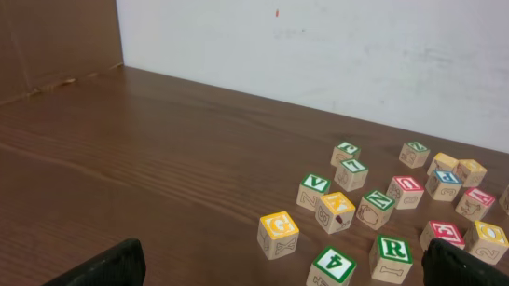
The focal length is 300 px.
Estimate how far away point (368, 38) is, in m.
0.544
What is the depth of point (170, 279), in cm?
26.1
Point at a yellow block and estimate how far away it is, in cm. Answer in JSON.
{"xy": [278, 235], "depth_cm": 28.1}
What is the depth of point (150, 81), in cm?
63.8
